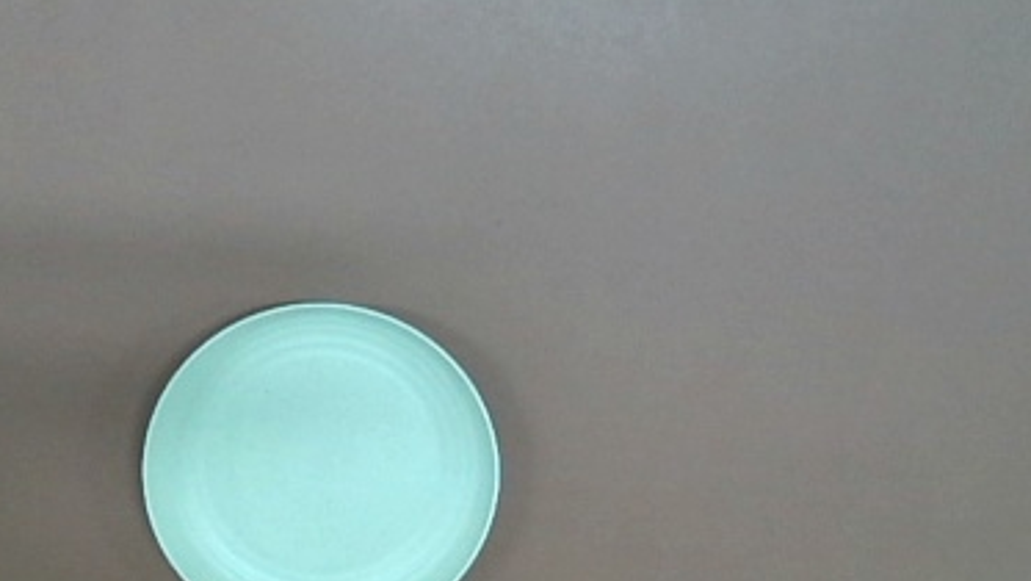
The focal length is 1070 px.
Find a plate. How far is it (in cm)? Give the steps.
Location: (322, 446)
Opposite edges: (163, 393), (477, 550)
Span in the image = √((477 - 163)² + (550 - 393)²) = 351 px
Physical span ≈ 22.3 cm
Depth = focal length × physical span / span in the image = 1070 × 22.3 / 351 = 68.0 cm
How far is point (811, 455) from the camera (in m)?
0.702
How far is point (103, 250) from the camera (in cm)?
66.8
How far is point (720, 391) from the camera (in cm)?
69.3
